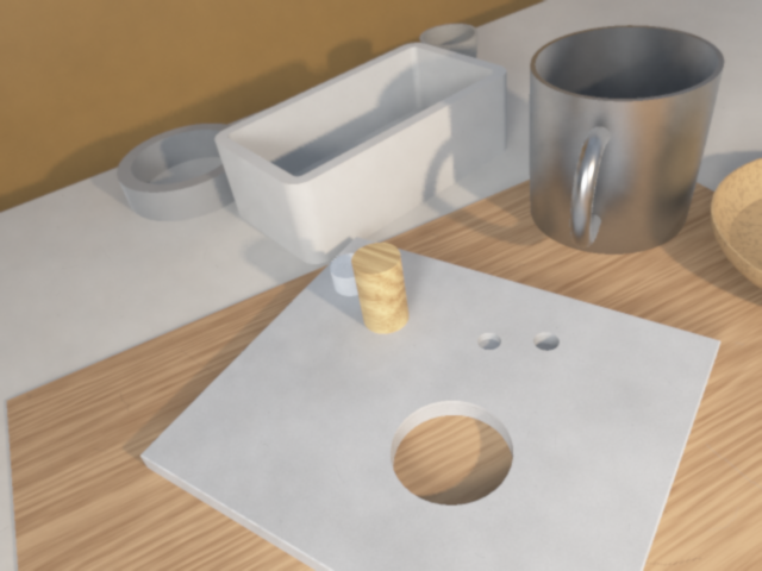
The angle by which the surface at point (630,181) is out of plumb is 1 deg.
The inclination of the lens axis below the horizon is 41 deg.
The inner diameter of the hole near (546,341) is 12 millimetres.
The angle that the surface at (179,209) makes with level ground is 90 deg.
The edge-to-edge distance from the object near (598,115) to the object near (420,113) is 49 millimetres.
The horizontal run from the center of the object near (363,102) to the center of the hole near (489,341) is 188 millimetres.
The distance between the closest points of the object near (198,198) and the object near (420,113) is 10 millimetres.
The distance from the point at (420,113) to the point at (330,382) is 185 millimetres.
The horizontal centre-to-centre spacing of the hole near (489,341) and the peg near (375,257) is 55 millimetres.
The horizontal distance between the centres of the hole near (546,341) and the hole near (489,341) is 27 millimetres.
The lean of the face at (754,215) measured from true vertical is 90 deg.
